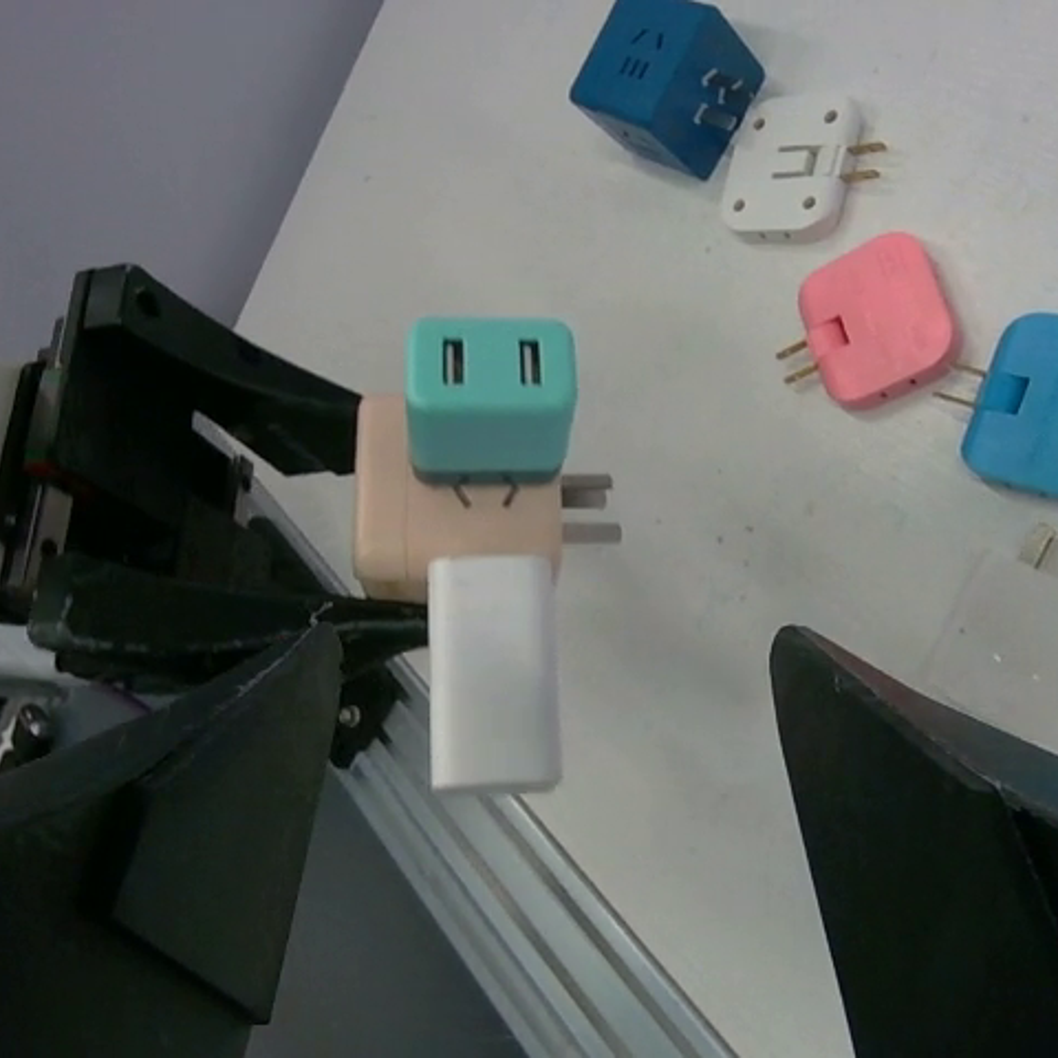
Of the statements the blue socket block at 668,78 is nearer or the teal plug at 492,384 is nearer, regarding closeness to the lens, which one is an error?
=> the blue socket block is nearer
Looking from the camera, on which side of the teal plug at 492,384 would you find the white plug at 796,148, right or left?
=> right
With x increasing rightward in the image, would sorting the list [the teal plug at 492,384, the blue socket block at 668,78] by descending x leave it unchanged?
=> no
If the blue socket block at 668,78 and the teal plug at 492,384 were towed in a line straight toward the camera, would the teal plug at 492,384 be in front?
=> yes
